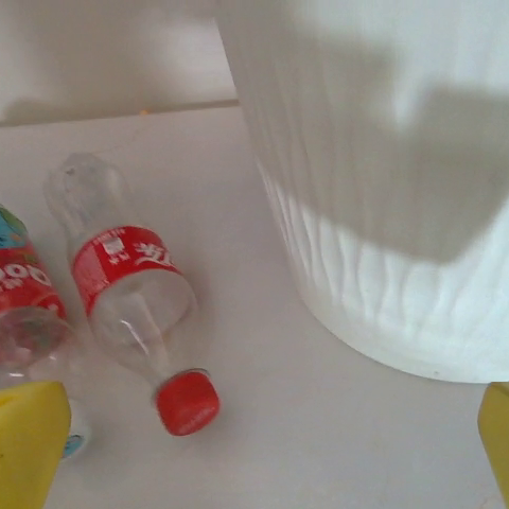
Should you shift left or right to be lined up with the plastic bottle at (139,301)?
left
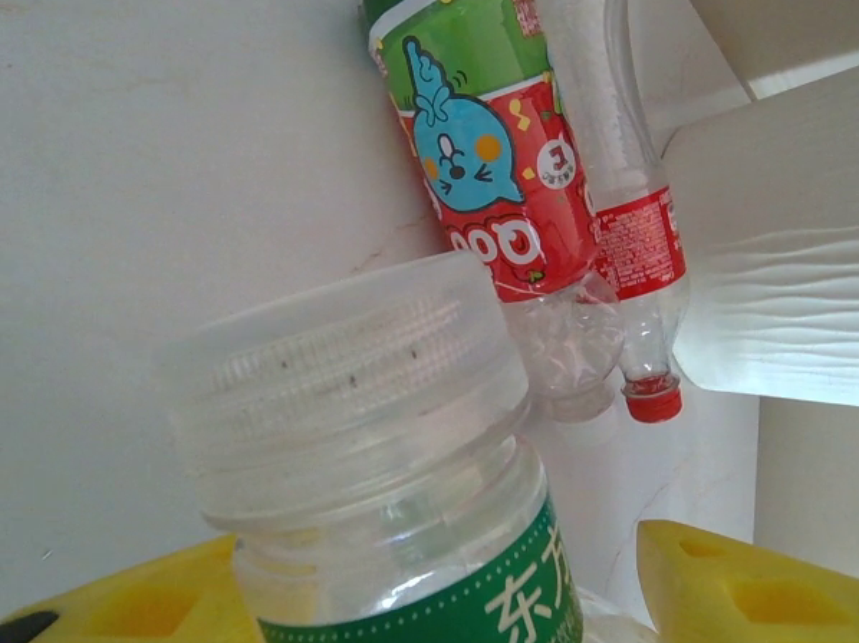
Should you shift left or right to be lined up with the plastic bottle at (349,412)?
left
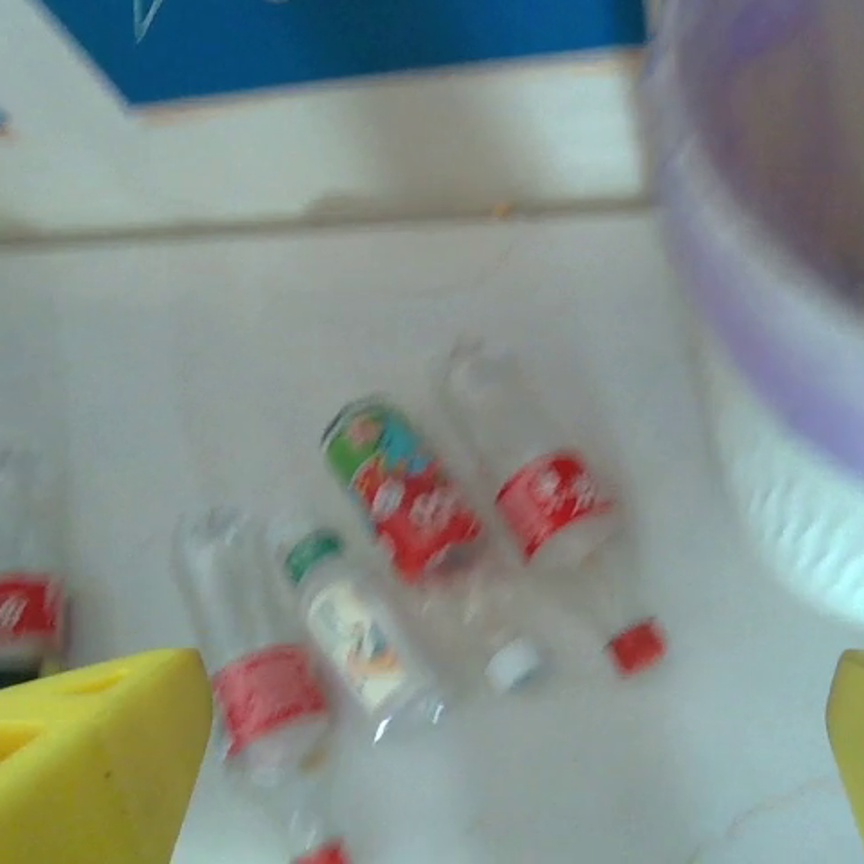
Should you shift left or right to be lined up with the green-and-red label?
left
